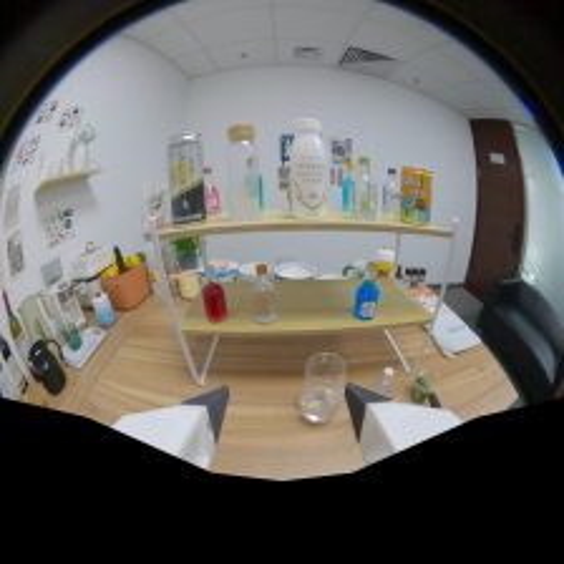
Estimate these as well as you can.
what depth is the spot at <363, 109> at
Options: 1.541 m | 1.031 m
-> 1.541 m
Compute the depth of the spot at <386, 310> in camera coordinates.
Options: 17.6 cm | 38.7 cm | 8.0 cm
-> 38.7 cm
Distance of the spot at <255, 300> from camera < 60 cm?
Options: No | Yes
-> Yes
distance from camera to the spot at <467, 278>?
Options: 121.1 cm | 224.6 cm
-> 224.6 cm
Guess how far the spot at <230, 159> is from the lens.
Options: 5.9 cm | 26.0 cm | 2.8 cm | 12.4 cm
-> 26.0 cm
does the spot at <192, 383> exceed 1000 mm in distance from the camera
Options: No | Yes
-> No
